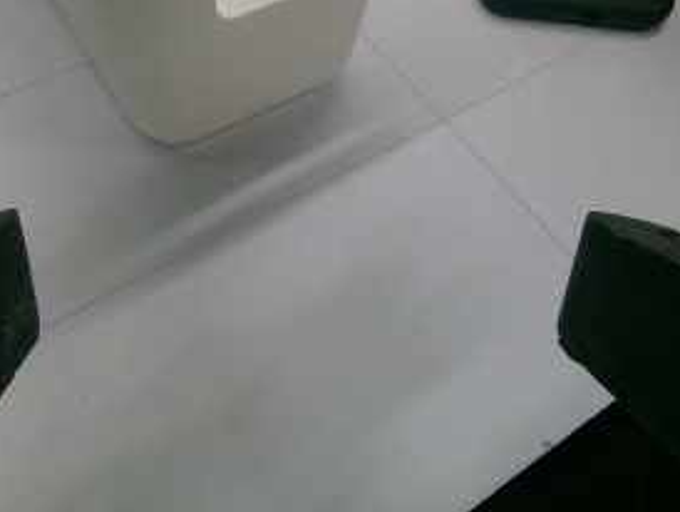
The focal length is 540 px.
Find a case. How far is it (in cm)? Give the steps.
Position in the image: (577, 1)
Endpoints: (482, 4), (673, 4)
Size in pixels = 673 - 482 = 191 px
Physical size ≈ 7.6 cm
Depth = focal length · physical size / size in pixels = 540 · 7.6 / 191 = 21.5 cm
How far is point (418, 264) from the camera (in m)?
0.177
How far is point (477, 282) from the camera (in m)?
0.175
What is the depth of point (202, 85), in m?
0.165
